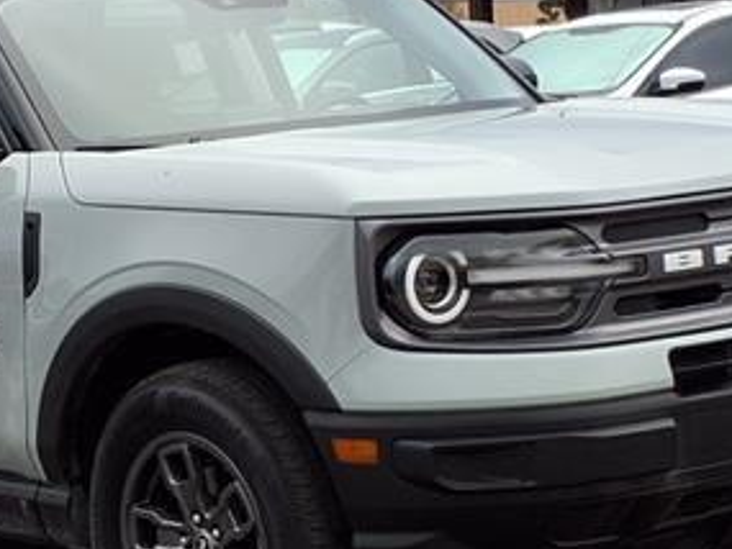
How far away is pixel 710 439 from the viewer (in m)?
4.28

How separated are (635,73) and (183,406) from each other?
26.6 feet

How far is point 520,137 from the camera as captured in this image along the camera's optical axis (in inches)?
193

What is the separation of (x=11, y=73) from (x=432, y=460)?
176 cm

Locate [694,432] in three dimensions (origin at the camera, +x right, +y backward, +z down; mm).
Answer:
(688, -4250, 332)

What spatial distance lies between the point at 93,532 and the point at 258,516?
614 millimetres

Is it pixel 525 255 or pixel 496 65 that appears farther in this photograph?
pixel 496 65

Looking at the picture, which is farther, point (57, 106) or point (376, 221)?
point (57, 106)

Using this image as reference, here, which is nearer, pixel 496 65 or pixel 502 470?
pixel 502 470

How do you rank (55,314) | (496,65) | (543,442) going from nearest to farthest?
1. (543,442)
2. (55,314)
3. (496,65)

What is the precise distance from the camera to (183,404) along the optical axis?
4610 millimetres

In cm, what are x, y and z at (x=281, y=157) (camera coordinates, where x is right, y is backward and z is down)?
(-20, -461, -27)

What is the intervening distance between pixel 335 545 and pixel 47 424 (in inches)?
36.9

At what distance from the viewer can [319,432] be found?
431 cm

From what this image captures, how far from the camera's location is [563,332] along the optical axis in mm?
4252

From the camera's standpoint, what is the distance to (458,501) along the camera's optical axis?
4210 millimetres

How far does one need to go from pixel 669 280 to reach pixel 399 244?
59 centimetres

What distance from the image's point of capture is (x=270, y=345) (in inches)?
173

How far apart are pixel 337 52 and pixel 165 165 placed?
1.24 metres

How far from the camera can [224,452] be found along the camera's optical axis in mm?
4540

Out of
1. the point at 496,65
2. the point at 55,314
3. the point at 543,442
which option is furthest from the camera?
the point at 496,65

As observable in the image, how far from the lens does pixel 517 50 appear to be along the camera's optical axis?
43.2 feet

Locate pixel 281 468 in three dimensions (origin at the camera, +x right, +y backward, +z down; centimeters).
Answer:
(-19, -442, 43)
